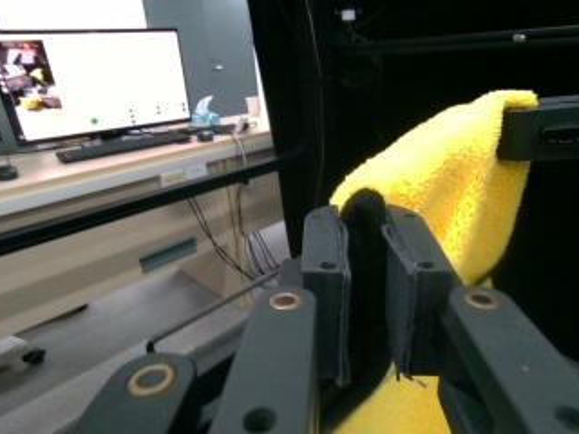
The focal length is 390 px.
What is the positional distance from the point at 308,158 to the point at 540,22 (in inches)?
30.28

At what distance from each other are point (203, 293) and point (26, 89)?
1039mm

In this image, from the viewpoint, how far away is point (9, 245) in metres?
0.82

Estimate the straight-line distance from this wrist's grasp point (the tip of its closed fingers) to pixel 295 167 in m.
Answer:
1.29

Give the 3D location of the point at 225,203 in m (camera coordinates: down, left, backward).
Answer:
(-0.052, 0.241, -1.519)

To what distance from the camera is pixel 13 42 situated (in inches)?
50.63

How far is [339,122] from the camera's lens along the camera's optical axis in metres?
1.35

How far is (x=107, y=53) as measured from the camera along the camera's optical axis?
1421 millimetres

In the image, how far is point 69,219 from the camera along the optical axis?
0.88m

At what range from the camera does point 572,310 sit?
1008mm

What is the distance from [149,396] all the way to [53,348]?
6.071 ft

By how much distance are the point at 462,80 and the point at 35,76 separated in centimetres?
133.9

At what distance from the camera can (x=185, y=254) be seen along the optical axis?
1474mm

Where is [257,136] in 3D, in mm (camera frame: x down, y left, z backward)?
(-315, 121, -1546)

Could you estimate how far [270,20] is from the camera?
3.940 feet

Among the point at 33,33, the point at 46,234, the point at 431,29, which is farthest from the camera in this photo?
the point at 33,33

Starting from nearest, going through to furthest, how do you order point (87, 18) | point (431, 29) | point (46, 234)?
1. point (46, 234)
2. point (431, 29)
3. point (87, 18)

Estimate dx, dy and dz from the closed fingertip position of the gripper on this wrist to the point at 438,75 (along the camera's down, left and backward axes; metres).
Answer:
(-0.411, -0.406, -0.970)

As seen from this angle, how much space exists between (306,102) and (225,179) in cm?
41.3

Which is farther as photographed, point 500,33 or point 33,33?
point 33,33

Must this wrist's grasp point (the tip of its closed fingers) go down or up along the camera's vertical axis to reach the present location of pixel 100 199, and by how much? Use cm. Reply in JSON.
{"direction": "up", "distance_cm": 5.8}

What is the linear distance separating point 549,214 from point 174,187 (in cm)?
97.7

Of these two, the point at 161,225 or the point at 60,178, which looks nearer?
the point at 60,178

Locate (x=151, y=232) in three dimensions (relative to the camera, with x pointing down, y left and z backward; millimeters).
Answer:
(52, 467, -1368)

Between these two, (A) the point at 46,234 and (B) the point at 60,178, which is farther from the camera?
(B) the point at 60,178

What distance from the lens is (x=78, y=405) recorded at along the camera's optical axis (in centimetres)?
132.0

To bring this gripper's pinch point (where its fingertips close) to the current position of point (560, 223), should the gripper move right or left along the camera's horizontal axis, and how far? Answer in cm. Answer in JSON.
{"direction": "right", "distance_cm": 67.7}
